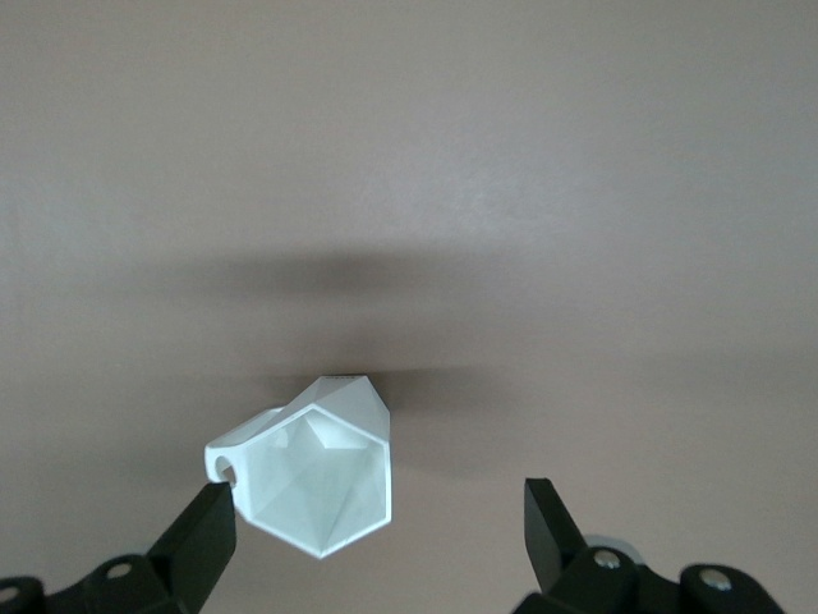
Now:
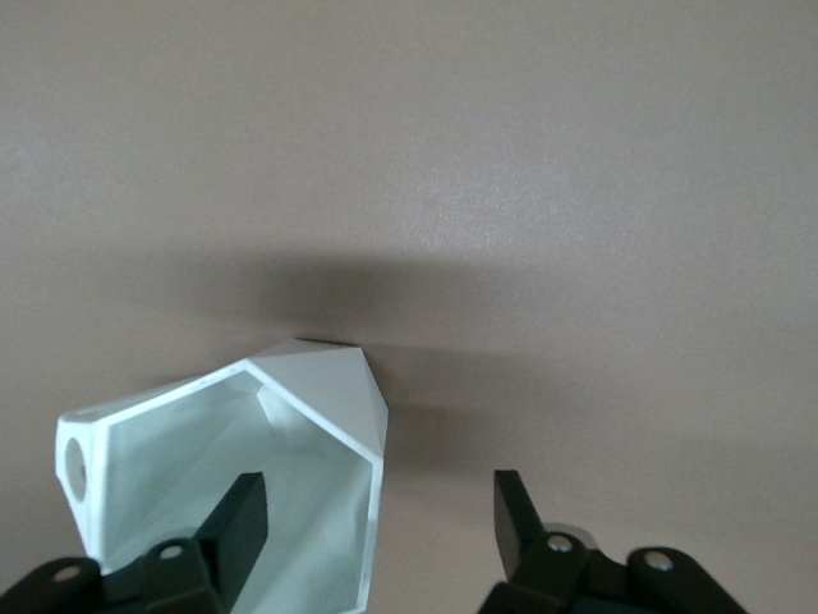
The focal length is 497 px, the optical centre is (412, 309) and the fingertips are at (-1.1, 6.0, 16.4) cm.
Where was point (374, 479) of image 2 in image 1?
[385, 454]
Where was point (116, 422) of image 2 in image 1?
[248, 445]
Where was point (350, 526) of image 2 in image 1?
[374, 484]
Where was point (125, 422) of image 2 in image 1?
[253, 445]
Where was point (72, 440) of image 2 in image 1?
[221, 457]
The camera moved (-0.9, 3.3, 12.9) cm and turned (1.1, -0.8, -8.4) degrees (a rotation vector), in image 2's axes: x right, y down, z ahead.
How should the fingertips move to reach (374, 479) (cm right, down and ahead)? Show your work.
Same point in image 1: (385, 454)
Lens distortion: small, but there's too little parallax to triangulate reliably
Depth by eye ≈ 13.4 cm
Right of the camera = (x − centre x) × depth ÷ focal length = (374 − 412) × 13.4 ÷ 497 = -1.0 cm
Down from the camera = (y − centre y) × depth ÷ focal length = (479 − 309) × 13.4 ÷ 497 = 4.6 cm
Offset = (right, down, depth) − fingertips = (-1.0, 4.6, 13.4) − (-1.1, 6.0, 16.4) = (0.1, -1.4, -3.0) cm
If I closed now, would that point be between the fingertips? maybe
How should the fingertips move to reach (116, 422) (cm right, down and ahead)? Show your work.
Same point in image 1: (248, 445)
Lens distortion: small
Without the rotation = (248, 445) rotated by (-1.1, 0.8, 8.4) degrees = (236, 430)
Disparity in x = 236 − 116 = 120 px
Pixels from centre = 236 − 412 = -176 px
Depth = (focal length × move right − pixels from centre × move ahead) ÷ disparity = (497 × (-0.9) − (-176) × 12.9) ÷ 120 = (-447.3 − (-2270.4)) ÷ 120 = 1823.1 ÷ 120 = 15.2 cm
Right of the camera ≈ -9.2 cm
Down from the camera ≈ 3.5 cm
Offset = (right, down, depth) − fingertips = (-9.2, 3.5, 15.2) − (-1.1, 6.0, 16.4) = (-8.1, -2.5, -1.2) cm
If I closed now, would that point be between the fingertips? no
